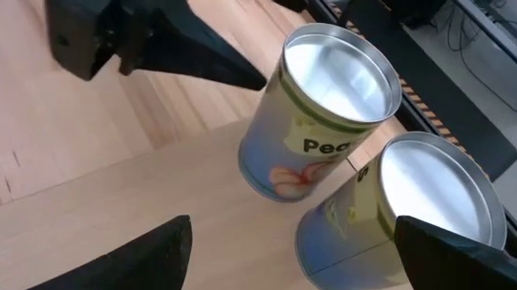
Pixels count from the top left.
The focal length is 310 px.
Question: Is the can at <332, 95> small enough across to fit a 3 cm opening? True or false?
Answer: False.

